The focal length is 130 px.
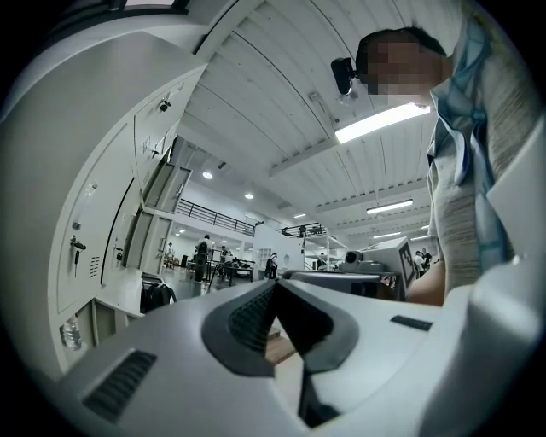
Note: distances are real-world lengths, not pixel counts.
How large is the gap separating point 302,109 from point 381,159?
5.323 feet

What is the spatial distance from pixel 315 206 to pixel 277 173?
184.6cm

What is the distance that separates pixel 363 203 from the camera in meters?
2.85

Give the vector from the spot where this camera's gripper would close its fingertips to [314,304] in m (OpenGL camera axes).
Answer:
(0.016, 0.003, 0.044)

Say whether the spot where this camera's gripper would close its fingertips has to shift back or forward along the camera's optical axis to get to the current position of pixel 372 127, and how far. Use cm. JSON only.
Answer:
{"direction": "forward", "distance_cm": 85.9}

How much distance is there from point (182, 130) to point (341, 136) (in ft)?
6.63

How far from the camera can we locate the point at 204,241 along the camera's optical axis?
3.81 m

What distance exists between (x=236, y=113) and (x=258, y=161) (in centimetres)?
93.6

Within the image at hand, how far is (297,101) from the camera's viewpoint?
3.890 feet

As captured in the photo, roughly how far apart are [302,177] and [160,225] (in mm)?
2444

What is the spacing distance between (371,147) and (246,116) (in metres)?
1.93

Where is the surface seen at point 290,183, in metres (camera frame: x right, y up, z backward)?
(0.373, 0.788, -2.720)

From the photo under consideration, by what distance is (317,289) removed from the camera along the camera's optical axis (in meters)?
0.08

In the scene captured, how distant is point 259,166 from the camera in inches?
88.23

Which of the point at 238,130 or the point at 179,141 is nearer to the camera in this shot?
the point at 238,130

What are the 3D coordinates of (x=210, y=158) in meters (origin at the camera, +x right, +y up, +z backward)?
(-2.408, 2.331, -4.348)

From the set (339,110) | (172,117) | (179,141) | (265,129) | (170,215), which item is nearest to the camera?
(172,117)

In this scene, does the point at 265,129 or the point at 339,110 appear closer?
the point at 339,110

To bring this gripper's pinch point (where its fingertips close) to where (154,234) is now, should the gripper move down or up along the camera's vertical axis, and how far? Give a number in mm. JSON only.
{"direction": "down", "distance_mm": 53}

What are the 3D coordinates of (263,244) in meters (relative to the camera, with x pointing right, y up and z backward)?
(-0.568, -1.419, -7.056)

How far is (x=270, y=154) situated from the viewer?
2.05 meters

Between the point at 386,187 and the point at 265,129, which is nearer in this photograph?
the point at 265,129

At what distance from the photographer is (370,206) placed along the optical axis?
3.20 m

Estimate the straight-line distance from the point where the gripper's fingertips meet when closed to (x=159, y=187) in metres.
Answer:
1.16

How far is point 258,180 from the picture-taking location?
2.36 metres

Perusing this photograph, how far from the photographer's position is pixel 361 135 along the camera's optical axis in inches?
43.35

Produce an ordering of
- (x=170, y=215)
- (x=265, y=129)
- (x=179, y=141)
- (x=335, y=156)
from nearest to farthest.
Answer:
(x=170, y=215) → (x=265, y=129) → (x=335, y=156) → (x=179, y=141)
